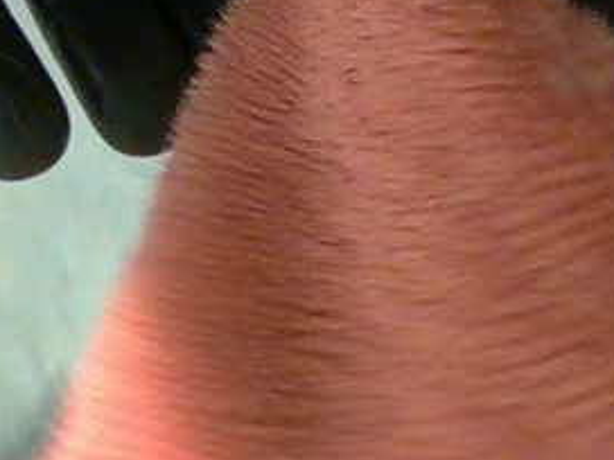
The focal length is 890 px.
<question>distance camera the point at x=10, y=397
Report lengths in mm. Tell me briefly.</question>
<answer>About 655 mm from the camera.</answer>
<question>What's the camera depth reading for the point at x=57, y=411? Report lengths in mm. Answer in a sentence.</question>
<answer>That's 674 mm.</answer>
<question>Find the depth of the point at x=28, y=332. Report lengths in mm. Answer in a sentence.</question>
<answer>It's 661 mm away.</answer>
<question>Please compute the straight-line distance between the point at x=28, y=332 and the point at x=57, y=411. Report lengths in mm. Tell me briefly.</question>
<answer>Looks like 65 mm.</answer>
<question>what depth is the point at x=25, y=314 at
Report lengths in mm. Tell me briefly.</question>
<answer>Looks like 659 mm.</answer>
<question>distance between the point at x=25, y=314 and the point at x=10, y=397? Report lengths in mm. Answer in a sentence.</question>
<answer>I'd say 62 mm.</answer>
